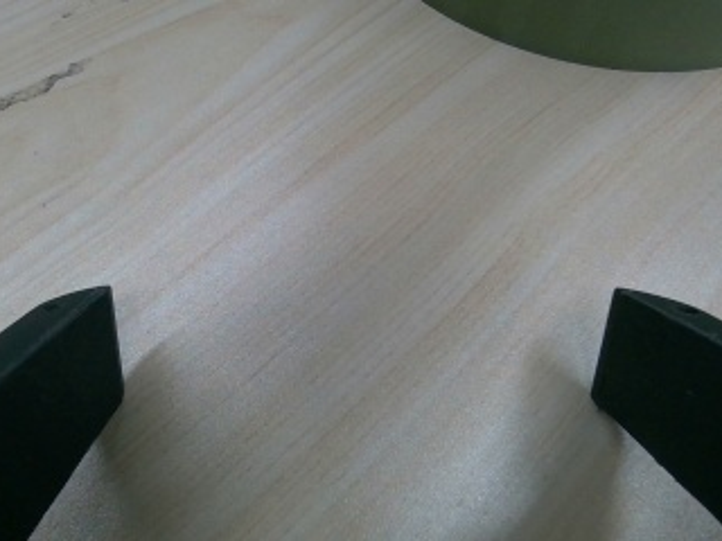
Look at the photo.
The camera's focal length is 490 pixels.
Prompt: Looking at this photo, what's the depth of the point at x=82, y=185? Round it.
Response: 11 centimetres

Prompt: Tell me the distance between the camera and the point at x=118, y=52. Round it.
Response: 13 centimetres

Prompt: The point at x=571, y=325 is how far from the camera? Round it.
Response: 11 centimetres

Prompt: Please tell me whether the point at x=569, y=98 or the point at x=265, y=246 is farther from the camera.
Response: The point at x=569, y=98

